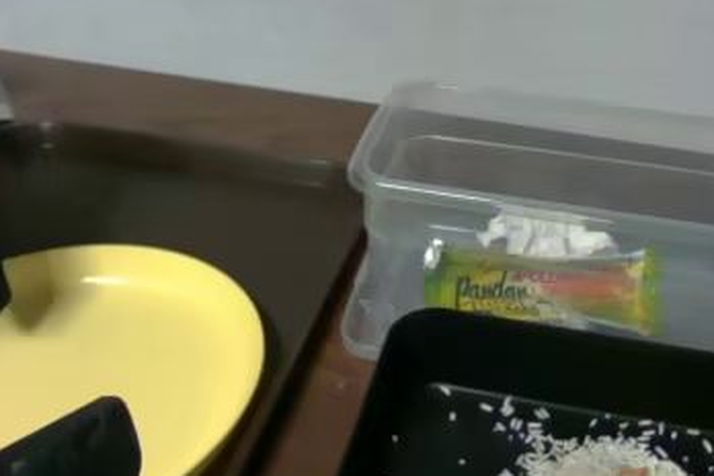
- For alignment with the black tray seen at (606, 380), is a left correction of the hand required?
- No.
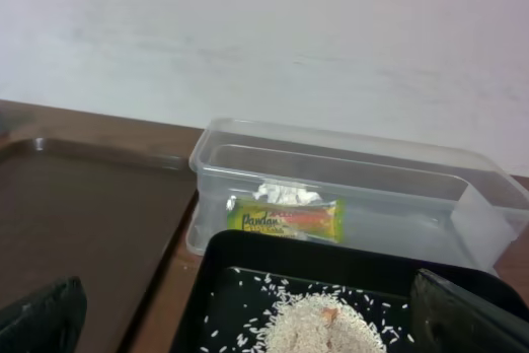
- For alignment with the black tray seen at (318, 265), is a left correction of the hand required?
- No.
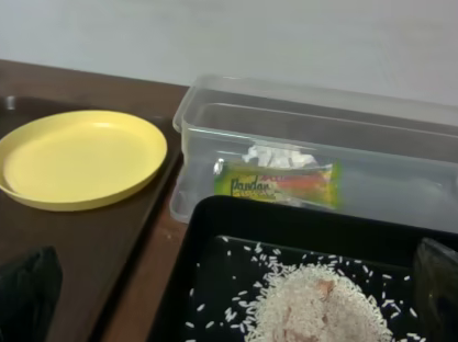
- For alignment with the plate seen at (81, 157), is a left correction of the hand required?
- Yes.
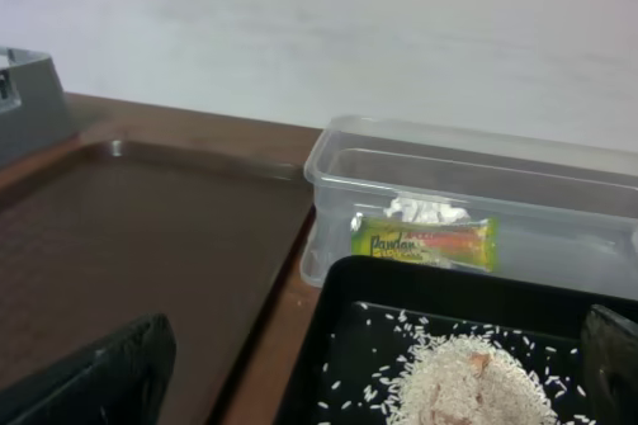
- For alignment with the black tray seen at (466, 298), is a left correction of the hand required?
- No.
